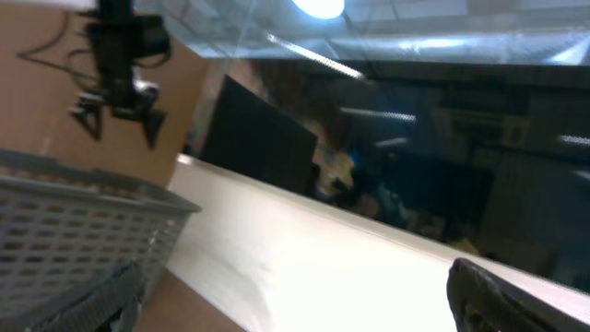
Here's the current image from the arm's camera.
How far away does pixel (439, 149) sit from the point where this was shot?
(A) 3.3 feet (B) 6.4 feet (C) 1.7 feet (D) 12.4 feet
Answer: B
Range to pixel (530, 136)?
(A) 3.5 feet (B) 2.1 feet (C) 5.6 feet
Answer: C
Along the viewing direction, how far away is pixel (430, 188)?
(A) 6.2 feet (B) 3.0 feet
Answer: A
